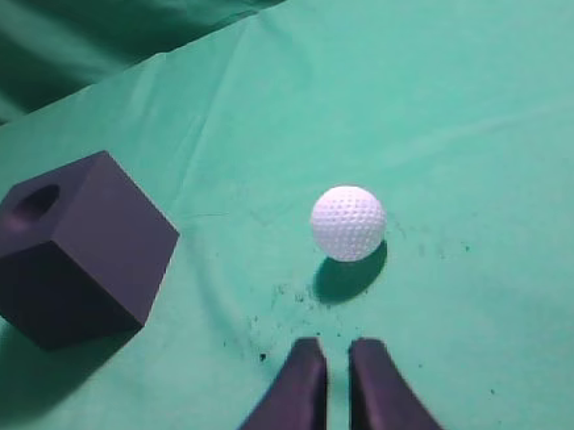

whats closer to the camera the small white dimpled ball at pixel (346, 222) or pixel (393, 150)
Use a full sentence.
The small white dimpled ball at pixel (346, 222) and pixel (393, 150) differ in depth, and the closer of them is the small white dimpled ball at pixel (346, 222).
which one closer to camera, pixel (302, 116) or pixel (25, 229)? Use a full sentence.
For pixel (302, 116) versus pixel (25, 229), closer to the camera is pixel (25, 229).
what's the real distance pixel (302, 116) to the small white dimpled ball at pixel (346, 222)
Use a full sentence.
The distance of pixel (302, 116) from the small white dimpled ball at pixel (346, 222) is about 182 mm.
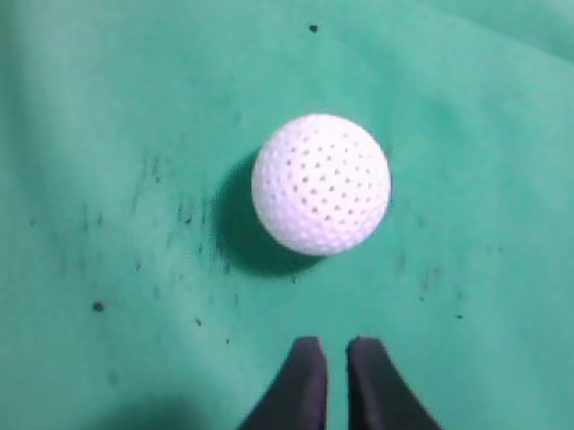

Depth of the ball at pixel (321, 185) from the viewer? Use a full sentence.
Measured from the camera, the ball at pixel (321, 185) is 175 mm away.
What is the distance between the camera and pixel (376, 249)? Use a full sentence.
From the lens, pixel (376, 249) is about 211 mm away.
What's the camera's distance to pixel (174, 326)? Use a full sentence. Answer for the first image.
The camera sees pixel (174, 326) at a depth of 369 mm.
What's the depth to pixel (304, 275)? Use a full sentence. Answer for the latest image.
Pixel (304, 275) is at a depth of 212 mm.
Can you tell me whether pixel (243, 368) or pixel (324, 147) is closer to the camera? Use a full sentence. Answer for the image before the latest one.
Checking pixel (243, 368) against pixel (324, 147), the one with less depth is pixel (243, 368).
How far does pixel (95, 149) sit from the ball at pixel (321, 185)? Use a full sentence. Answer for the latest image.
The actual distance between the ball at pixel (321, 185) and pixel (95, 149) is close to 81 mm.
